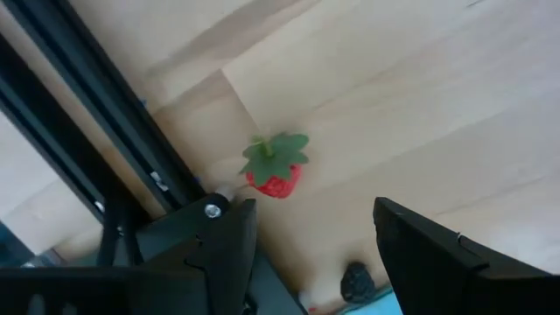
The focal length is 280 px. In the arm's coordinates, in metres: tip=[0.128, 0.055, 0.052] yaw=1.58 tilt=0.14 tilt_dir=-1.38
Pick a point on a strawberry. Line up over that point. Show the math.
Strawberry: pixel (275, 168)
Where the gripper would land: (314, 155)
Gap right in the image ≈ -0.021 m
Gap up in the image ≈ -0.002 m
Image right, in the arm's axes = (cos(yaw), sin(yaw)) = (cos(1.58), sin(1.58)) = (-0.009, 1.000)
Image up, in the arm's axes = (-sin(yaw), cos(yaw)) = (-1.000, -0.009)
Move = gap right × image right + gap up × image up = -0.021 × (-0.009, 1.000) + (-0.002) × (-1.000, -0.009) = (0.002, -0.021) m
Target = tip + move = (0.128, 0.055) + (0.002, -0.021) = (0.130, 0.034) m
Distance to move = √(0.002² + (-0.021)²) = 0.021 m
Lined up before moving (within 0.02 m)? 0.021 ≥ 0.02, so no
